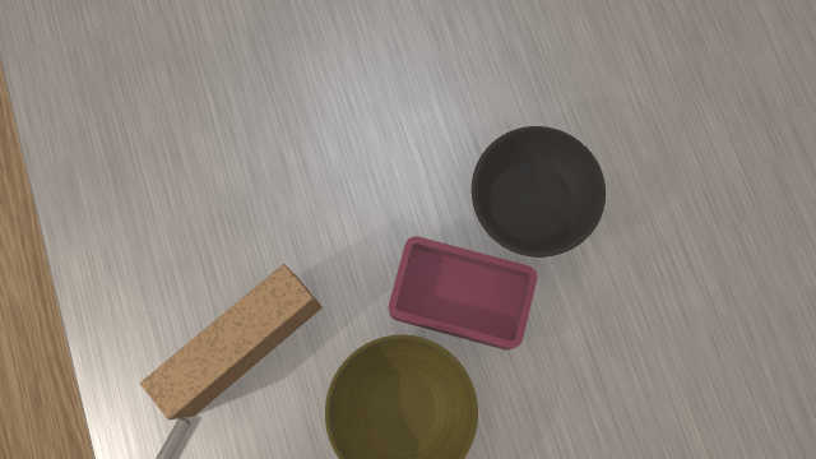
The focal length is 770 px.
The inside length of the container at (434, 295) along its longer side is 9.2 centimetres.
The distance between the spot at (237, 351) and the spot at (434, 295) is 15.8 centimetres.
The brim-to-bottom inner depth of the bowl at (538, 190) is 3.5 centimetres.
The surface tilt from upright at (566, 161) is 31 deg.
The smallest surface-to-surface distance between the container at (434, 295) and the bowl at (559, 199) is 0.7 centimetres.
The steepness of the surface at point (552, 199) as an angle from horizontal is 0 deg.
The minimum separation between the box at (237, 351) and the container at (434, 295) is 5.2 centimetres.
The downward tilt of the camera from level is 79 deg.
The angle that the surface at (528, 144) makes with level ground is 62 deg.
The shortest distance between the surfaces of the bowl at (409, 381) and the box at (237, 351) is 4.5 centimetres.
